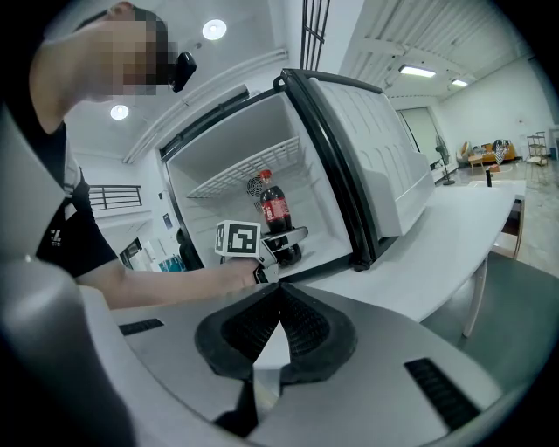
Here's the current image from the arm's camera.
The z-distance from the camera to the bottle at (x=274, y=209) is thirty centimetres.
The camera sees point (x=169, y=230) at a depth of three hundred forty-four centimetres.
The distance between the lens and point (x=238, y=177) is forty centimetres.
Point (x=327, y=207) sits thirty-four centimetres from the camera.
